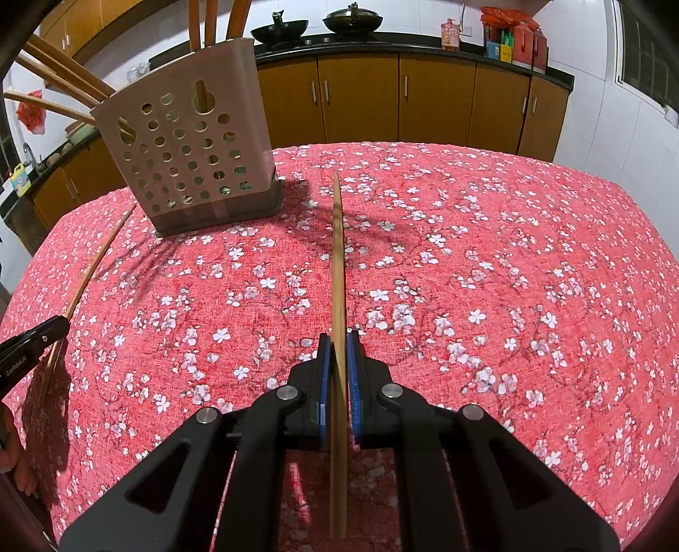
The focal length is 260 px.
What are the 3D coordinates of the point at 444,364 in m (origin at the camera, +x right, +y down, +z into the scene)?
(0.053, 0.045, 0.120)

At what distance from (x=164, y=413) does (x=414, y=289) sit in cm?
16.4

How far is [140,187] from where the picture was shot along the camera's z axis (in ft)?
0.55

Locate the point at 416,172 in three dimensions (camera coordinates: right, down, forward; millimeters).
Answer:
(79, -105, 244)

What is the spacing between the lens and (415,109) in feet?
3.58

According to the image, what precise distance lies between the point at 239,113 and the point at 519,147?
5.681 ft

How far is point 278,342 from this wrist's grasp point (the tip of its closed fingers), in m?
0.03

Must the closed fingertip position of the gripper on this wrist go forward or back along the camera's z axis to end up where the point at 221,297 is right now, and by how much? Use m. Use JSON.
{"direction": "forward", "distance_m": 0.027}

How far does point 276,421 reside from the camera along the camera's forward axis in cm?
6.5

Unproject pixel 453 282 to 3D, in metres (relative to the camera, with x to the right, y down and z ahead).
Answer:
(0.072, 0.004, 0.153)

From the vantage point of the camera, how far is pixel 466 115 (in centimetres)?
109.1

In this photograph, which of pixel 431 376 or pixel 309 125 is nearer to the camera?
pixel 431 376

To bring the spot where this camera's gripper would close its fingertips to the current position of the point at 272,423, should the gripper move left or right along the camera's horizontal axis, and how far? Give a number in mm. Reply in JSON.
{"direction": "left", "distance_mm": 20}

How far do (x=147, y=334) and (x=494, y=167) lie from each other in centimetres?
37.9

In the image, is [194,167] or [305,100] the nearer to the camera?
[194,167]

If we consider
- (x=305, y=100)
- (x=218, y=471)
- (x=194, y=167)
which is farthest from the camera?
(x=305, y=100)

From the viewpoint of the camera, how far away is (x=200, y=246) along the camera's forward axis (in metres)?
0.19

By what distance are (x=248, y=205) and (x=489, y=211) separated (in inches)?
8.15

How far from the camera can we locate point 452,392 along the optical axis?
0.359ft

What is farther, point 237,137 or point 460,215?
point 460,215

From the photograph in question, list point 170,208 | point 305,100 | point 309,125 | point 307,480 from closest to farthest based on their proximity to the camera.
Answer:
point 307,480
point 170,208
point 305,100
point 309,125

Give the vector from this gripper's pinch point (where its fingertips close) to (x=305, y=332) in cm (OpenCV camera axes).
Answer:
(-1.9, -0.6, 0.9)

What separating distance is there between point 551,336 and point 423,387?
0.09 m

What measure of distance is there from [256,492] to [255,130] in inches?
7.62

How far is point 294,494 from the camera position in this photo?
8.4 cm

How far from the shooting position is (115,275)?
0.18m

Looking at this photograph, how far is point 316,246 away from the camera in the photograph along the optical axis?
181 mm
